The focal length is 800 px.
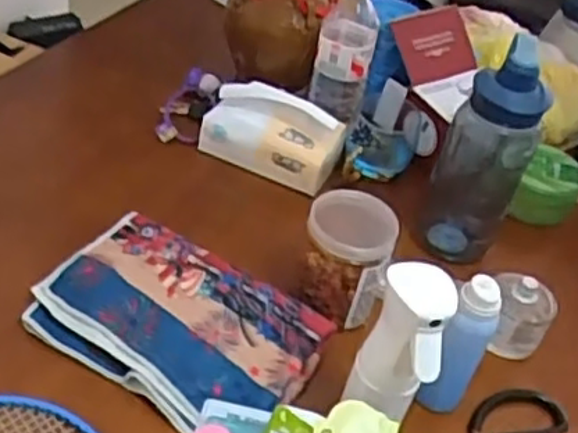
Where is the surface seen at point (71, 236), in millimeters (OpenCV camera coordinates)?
(-246, 24, 887)

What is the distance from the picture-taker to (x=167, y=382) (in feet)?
2.402

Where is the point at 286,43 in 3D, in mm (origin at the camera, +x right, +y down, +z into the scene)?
(-3, -220, 1010)

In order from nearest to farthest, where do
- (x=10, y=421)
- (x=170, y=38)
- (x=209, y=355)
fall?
(x=10, y=421), (x=209, y=355), (x=170, y=38)

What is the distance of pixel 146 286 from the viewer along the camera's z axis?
0.802 m

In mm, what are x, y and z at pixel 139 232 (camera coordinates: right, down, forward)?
(-161, 18, 854)

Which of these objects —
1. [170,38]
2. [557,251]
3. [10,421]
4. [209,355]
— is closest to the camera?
[10,421]

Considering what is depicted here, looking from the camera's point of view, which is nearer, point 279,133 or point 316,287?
point 316,287

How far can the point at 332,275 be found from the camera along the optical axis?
2.631 ft

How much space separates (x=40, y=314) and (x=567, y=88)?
752 millimetres

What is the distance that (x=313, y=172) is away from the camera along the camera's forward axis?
3.169ft

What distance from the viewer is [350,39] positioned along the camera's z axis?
3.307ft

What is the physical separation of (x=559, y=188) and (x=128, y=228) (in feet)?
1.688

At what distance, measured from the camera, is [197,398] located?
2.415 ft

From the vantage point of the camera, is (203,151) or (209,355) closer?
(209,355)

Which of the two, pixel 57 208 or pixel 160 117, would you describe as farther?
pixel 160 117

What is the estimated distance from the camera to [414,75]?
103.5 centimetres

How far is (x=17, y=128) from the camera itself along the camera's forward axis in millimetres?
929

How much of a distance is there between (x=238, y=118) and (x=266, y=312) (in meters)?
0.280

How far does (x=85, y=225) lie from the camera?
0.905 metres

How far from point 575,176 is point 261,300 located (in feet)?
1.483

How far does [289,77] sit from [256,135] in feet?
0.445

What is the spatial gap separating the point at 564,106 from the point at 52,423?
77.6cm
